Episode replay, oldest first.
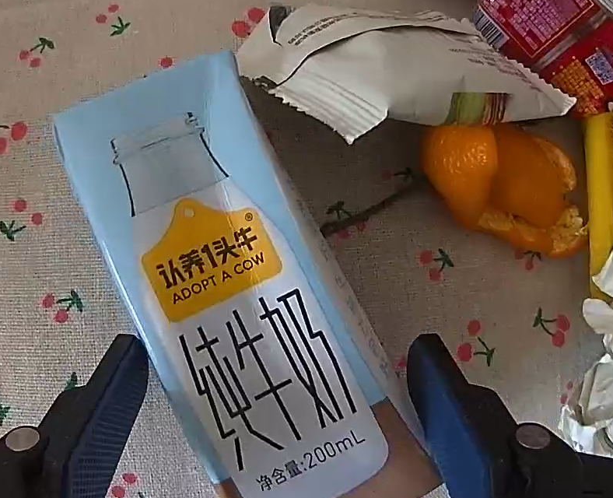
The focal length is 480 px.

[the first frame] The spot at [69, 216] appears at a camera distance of 12.5 centimeters.
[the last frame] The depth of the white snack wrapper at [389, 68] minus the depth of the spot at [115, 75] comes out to -3.1 centimeters.
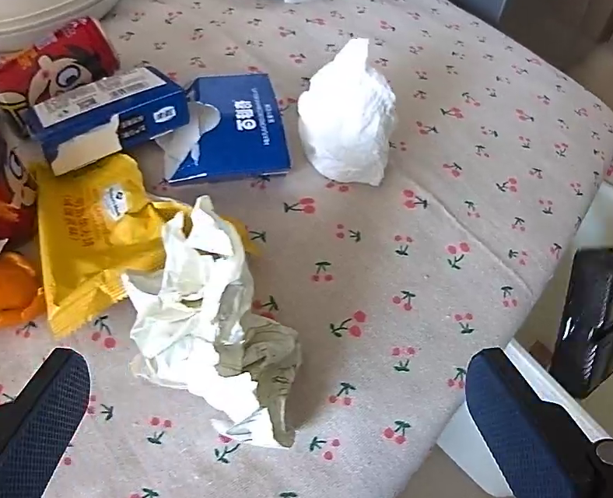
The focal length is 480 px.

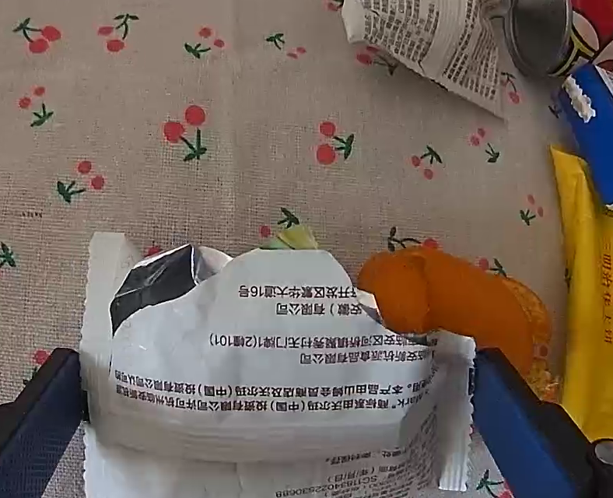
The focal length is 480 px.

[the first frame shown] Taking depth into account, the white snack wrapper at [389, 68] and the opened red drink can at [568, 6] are 6.6 centimeters apart.
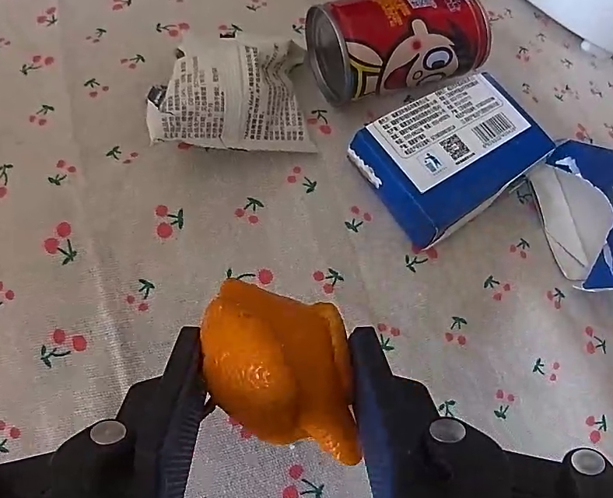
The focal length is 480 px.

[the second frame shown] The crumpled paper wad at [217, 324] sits 16.7 centimeters from the camera.
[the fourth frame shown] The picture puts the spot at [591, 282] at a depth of 19.9 centimeters.
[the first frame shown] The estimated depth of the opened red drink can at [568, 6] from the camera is 11.3 centimeters.
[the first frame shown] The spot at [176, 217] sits 9.8 centimeters from the camera.
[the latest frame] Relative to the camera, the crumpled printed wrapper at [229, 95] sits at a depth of 18.8 centimeters.
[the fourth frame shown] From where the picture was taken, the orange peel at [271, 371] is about 9.6 centimeters away.
